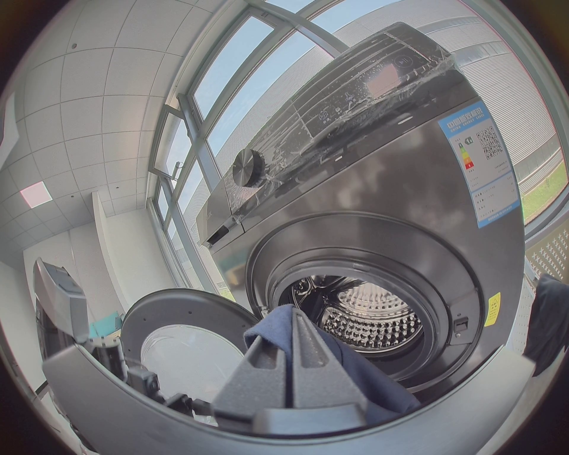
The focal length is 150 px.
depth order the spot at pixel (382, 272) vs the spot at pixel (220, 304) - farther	spot at pixel (220, 304)
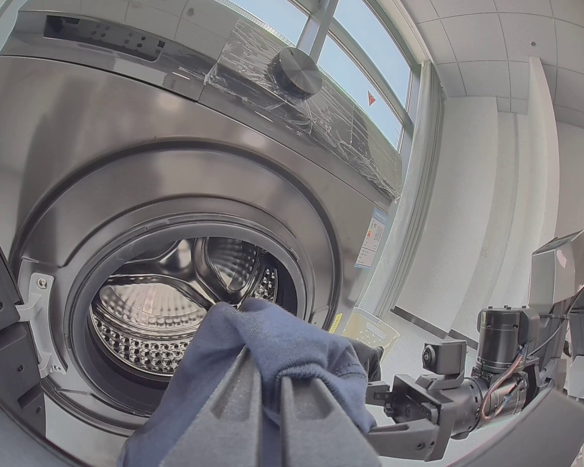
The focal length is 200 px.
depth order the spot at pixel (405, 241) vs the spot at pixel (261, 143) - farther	spot at pixel (405, 241)
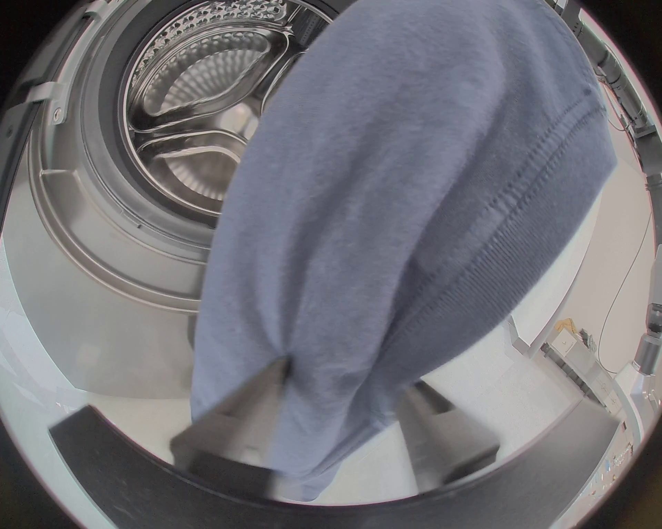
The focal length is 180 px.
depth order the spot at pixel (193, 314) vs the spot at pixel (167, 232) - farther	spot at pixel (193, 314)
